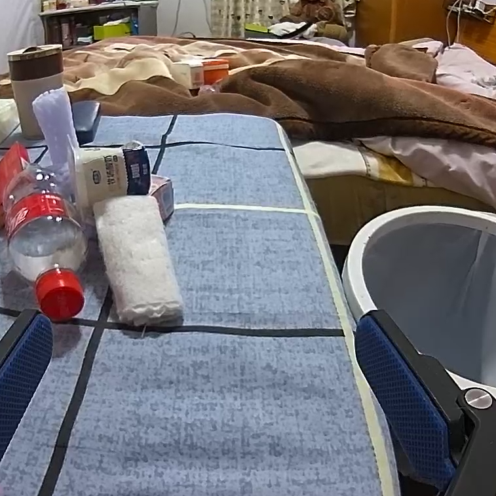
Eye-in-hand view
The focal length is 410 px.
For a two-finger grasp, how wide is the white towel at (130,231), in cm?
4.3 centimetres
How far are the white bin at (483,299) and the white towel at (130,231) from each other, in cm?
35.8 centimetres
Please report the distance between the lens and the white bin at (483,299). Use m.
0.336 metres
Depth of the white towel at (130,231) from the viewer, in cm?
27.4 centimetres
